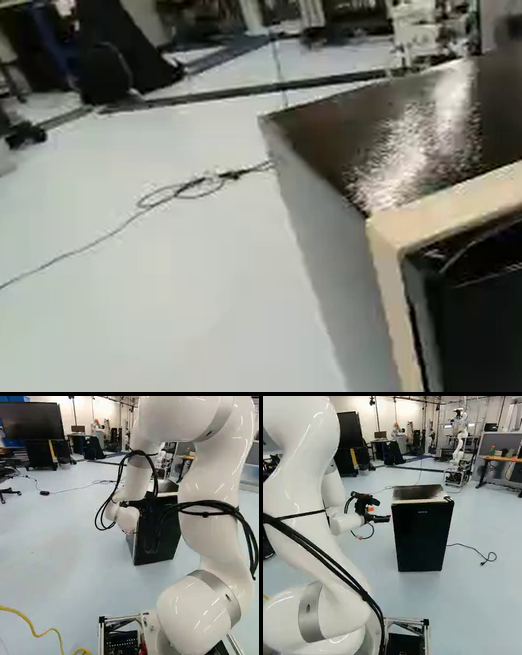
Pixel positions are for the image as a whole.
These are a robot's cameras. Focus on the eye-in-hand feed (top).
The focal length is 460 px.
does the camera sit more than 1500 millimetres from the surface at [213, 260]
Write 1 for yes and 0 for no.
1
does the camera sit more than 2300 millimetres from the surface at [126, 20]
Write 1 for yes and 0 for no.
1
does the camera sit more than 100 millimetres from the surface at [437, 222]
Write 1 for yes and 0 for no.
1
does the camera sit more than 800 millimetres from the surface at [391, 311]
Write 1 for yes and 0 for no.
0
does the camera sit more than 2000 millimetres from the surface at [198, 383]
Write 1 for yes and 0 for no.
0
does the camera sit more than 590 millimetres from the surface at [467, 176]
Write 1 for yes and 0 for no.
0
